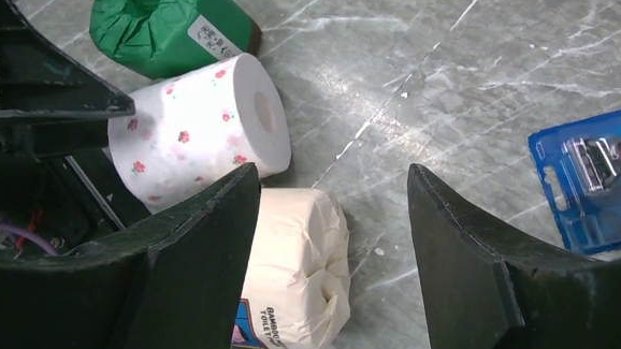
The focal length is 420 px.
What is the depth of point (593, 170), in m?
0.329
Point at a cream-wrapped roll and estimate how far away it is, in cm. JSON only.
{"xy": [293, 307], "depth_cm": 26.4}
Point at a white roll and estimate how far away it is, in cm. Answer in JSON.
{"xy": [211, 119], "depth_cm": 31.7}
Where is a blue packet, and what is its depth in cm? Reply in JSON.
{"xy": [609, 168], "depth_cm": 32.3}
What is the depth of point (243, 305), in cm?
27.3
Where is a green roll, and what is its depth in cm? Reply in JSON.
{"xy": [162, 19], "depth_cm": 35.0}
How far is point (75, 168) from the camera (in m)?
0.476
